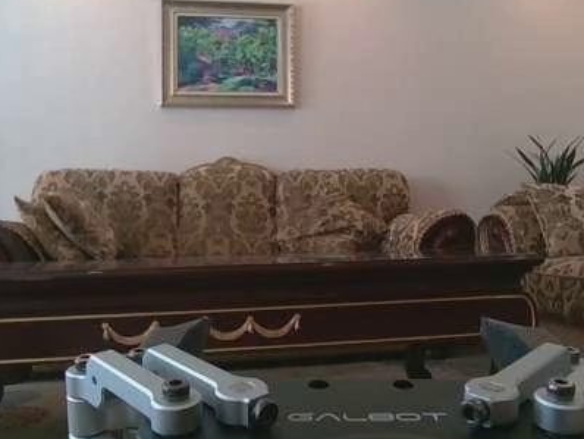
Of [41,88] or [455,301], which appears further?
[41,88]

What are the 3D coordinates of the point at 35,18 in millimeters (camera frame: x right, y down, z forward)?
(-1452, -1145, 3268)

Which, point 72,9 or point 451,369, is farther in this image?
point 72,9

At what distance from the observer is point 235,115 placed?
3373 millimetres

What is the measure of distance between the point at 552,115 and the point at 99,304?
10.604 feet

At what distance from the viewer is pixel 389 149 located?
346.5 cm

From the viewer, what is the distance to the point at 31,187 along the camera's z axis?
323.4 cm

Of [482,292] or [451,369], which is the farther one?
[451,369]

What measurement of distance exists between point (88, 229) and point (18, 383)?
0.672 metres

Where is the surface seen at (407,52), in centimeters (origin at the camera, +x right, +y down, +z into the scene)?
(71.7, -104.3, 350.4)

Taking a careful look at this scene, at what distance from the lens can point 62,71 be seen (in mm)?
3274

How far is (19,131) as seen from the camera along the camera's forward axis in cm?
323.7

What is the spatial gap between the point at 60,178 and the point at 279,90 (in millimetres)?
1309

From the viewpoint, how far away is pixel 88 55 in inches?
129.64

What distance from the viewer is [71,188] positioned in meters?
2.932

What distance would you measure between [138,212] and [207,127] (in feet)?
2.274

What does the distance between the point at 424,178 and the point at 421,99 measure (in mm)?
495

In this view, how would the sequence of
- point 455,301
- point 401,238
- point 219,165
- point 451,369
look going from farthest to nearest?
point 219,165
point 401,238
point 451,369
point 455,301

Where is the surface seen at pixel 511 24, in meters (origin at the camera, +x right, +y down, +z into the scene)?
(1.418, -1.263, 3.591)

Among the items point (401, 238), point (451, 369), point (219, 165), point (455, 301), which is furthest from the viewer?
point (219, 165)

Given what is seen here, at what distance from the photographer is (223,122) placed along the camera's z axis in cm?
336.5

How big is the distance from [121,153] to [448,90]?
2007 mm

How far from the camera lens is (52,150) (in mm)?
3253
